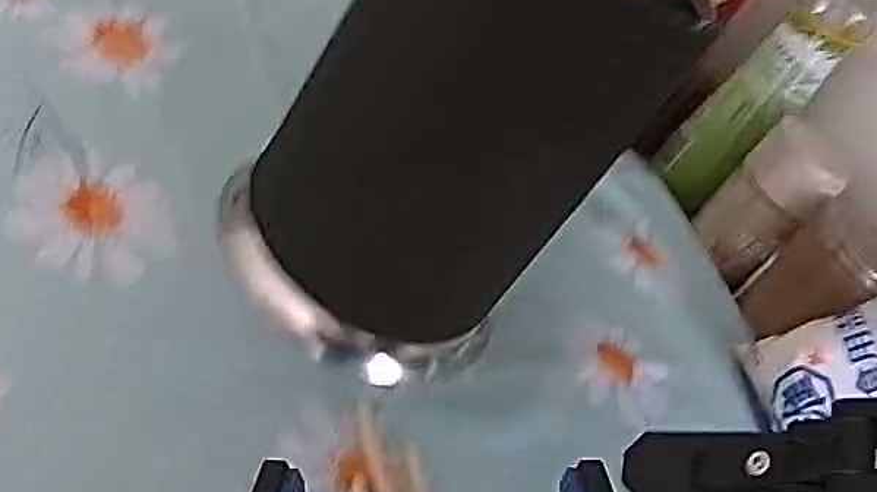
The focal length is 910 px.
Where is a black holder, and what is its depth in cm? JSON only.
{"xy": [486, 75], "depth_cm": 25.6}
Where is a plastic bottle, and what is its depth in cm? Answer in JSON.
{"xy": [827, 22], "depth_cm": 46.8}
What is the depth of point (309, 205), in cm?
30.6
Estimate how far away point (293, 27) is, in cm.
46.1
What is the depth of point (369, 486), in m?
0.293
